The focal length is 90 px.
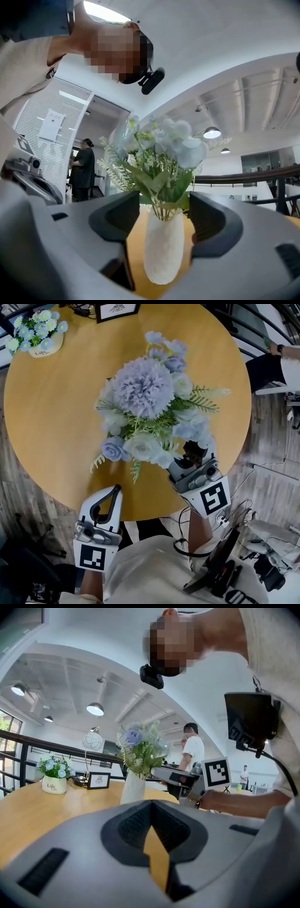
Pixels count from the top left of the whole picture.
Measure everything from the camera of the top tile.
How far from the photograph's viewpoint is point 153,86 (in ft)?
0.676

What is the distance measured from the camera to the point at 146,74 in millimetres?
192

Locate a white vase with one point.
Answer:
(163,249)

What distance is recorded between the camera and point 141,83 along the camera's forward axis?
21.4 centimetres

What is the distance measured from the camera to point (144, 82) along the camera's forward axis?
0.213 meters

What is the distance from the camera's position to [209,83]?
748mm

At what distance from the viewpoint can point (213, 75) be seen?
2.122 feet

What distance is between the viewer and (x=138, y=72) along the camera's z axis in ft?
0.614
